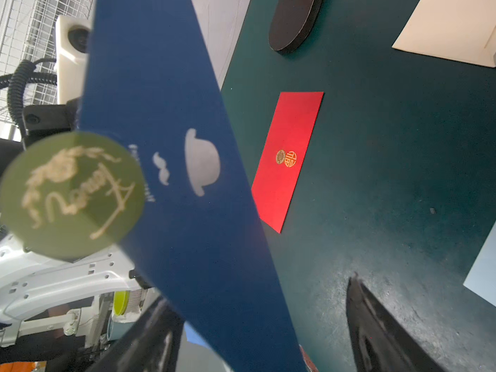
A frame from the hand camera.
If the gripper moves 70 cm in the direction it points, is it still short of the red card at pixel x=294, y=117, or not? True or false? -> false
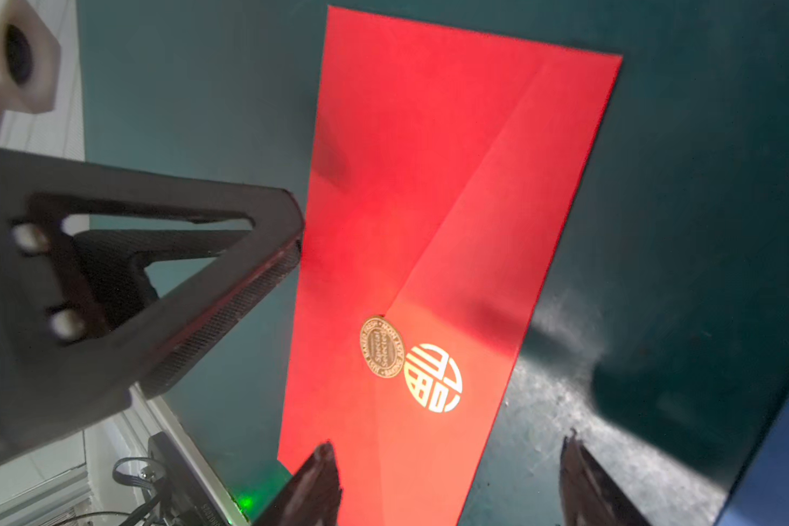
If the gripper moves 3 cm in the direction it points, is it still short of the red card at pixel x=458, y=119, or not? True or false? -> true
